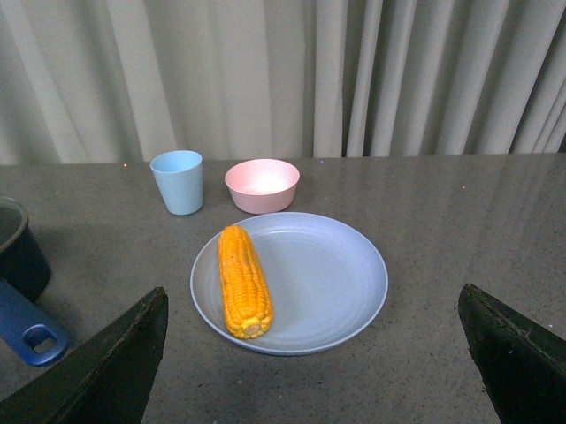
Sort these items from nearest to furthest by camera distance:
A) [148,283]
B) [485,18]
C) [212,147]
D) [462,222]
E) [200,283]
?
[200,283], [148,283], [462,222], [485,18], [212,147]

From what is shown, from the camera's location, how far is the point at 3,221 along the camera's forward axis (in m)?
0.41

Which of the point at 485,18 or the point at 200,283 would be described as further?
the point at 485,18

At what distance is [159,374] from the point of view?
32.1cm

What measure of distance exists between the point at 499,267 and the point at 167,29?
0.62 meters

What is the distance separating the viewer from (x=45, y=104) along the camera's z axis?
635 mm

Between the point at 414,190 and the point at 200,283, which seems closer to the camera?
the point at 200,283

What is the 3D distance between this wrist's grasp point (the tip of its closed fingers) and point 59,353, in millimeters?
232

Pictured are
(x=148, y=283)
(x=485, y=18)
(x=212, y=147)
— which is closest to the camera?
(x=148, y=283)

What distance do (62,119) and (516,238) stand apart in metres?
0.79

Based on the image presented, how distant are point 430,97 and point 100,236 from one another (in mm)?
613

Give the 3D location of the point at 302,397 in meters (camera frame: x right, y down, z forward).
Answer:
(0.017, 0.157, 0.304)

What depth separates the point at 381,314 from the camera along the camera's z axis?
37.7 cm

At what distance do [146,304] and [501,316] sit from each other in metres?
0.09

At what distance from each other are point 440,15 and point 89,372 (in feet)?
2.26

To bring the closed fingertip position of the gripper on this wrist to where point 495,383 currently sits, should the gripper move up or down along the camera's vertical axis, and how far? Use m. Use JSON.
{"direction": "down", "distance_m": 0.018}

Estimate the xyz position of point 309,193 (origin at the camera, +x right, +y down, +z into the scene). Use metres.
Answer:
(0.045, -0.039, 0.595)

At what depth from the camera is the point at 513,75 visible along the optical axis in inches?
24.59

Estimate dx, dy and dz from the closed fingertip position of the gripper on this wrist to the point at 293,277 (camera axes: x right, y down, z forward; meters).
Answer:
(0.004, 0.051, 0.319)

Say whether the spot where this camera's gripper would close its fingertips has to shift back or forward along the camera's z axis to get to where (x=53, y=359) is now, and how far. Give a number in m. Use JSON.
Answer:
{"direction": "forward", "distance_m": 0.143}

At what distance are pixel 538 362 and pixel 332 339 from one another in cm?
28.8

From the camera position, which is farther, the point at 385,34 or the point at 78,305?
the point at 385,34

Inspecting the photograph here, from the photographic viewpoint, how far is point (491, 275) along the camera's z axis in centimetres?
42.8

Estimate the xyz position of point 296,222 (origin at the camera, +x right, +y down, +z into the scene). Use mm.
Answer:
(18, 8, 488)

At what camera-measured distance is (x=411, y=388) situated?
1.014ft

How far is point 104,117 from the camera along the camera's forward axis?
0.67 meters

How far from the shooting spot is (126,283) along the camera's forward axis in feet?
1.38
